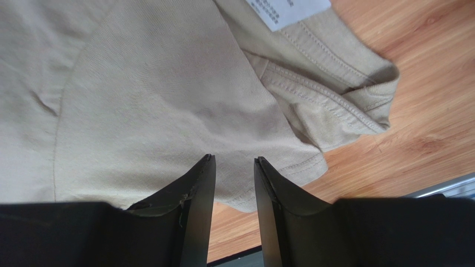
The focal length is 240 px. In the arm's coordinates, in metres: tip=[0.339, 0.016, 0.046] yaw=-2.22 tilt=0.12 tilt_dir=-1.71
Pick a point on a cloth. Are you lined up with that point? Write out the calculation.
Cloth: at (156, 94)
Where the gripper would land: (230, 135)
Offset right in the picture ≈ -0.042 m
Offset up in the picture ≈ 0.034 m
Picture right, in the arm's axes = (cos(yaw), sin(yaw)) = (cos(-2.22), sin(-2.22)) = (-0.605, -0.797)
Picture up, in the arm's axes = (-sin(yaw), cos(yaw)) = (0.797, -0.605)
Move = offset right × picture right + offset up × picture up = -0.042 × (-0.605, -0.797) + 0.034 × (0.797, -0.605) = (0.053, 0.013) m
New position = tip + move = (0.339, 0.016) + (0.053, 0.013) = (0.392, 0.029) m
Distance to move = √(0.053² + 0.013²) = 0.055 m
Lined up (within 0.02 m)? 0.055 ≥ 0.02, so no
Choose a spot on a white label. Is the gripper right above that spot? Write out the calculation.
White label: at (290, 14)
Where the gripper would land: (230, 135)
Offset right in the picture ≈ 0.033 m
Offset up in the picture ≈ 0.074 m
Picture right, in the arm's axes = (cos(yaw), sin(yaw)) = (cos(-2.22), sin(-2.22)) = (-0.605, -0.797)
Picture up, in the arm's axes = (-sin(yaw), cos(yaw)) = (0.797, -0.605)
Move = offset right × picture right + offset up × picture up = 0.033 × (-0.605, -0.797) + 0.074 × (0.797, -0.605) = (0.039, -0.071) m
New position = tip + move = (0.339, 0.016) + (0.039, -0.071) = (0.378, -0.055) m
Distance to move = √(0.039² + (-0.071)²) = 0.081 m
Lined up (within 0.02 m)? 0.081 ≥ 0.02, so no
